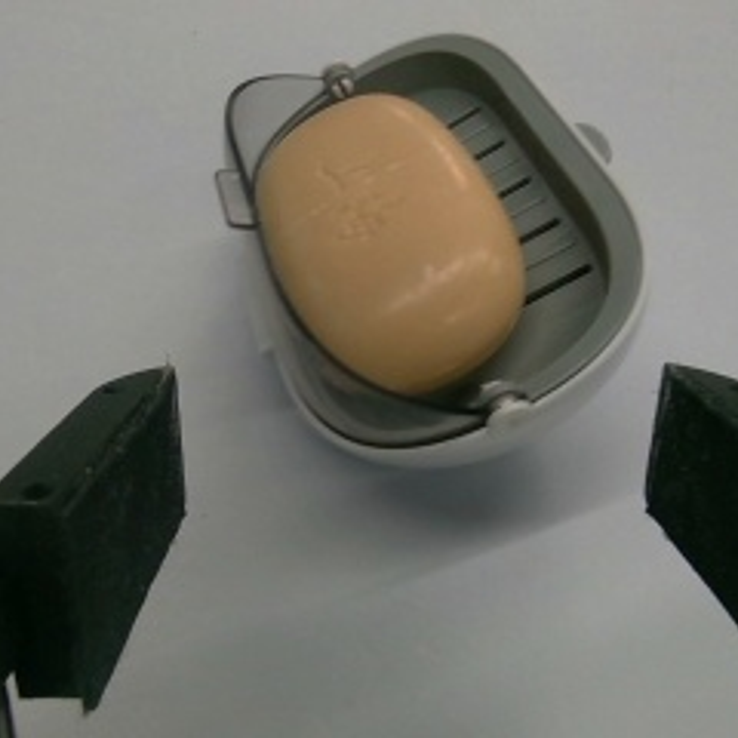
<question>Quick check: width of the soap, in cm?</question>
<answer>about 5.3 cm</answer>
